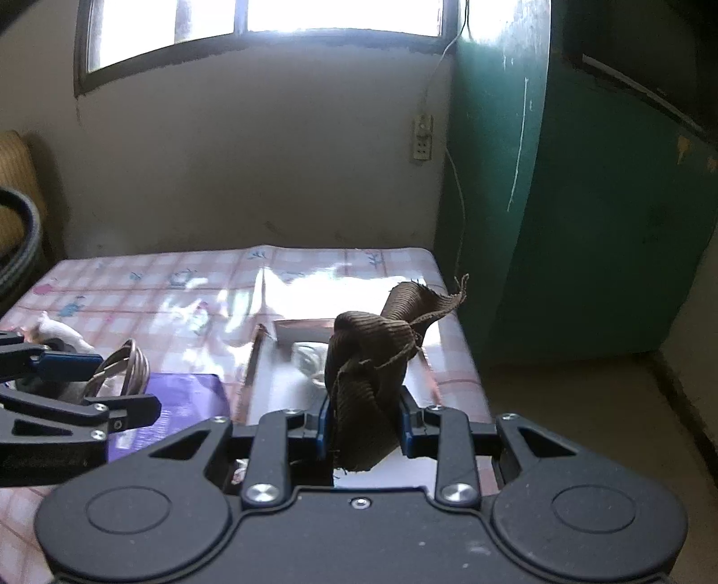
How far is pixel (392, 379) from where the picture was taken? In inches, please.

4.5 inches

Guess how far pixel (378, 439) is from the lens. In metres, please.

0.115 metres

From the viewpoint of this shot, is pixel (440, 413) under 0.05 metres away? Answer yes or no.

no

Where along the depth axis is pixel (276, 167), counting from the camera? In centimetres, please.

104.2 centimetres

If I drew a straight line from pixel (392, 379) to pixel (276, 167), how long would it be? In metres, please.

1.115 metres

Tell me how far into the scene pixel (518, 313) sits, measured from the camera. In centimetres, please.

73.9 centimetres

